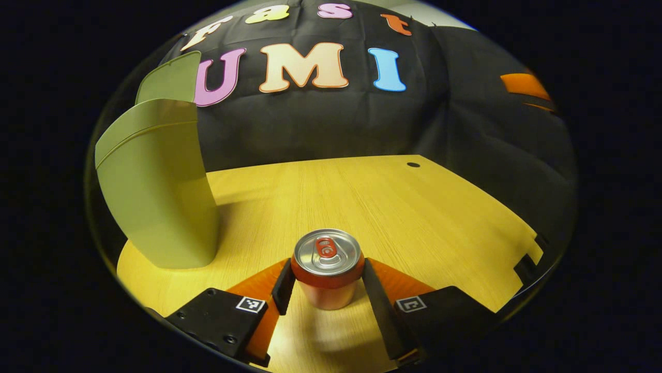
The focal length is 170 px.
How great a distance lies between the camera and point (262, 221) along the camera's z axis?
0.311 m

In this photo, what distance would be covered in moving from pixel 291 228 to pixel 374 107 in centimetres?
61.0

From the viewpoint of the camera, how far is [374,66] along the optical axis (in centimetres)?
49.9

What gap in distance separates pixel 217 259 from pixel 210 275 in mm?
39

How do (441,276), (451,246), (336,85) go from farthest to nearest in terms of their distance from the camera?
1. (336,85)
2. (451,246)
3. (441,276)

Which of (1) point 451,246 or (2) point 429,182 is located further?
(2) point 429,182

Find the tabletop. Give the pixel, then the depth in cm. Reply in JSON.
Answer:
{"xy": [393, 206], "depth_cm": 34.6}

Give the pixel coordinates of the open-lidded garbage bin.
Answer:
[155, 191]

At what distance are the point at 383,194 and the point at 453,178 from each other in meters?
0.326

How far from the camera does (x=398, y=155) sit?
2.314ft

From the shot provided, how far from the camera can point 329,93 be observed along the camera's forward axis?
547 millimetres

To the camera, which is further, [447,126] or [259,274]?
[447,126]

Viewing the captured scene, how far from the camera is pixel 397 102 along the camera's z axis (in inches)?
22.75

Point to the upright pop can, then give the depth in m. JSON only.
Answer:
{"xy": [327, 267], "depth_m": 0.111}

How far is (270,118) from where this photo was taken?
1.868 feet

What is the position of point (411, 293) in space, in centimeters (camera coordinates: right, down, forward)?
(5.3, 7.7, 7.7)

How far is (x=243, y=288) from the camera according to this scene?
0.084 meters

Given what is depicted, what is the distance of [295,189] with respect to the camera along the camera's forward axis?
437 millimetres

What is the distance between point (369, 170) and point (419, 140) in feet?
1.133

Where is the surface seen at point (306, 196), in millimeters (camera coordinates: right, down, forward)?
(-57, 20, 403)
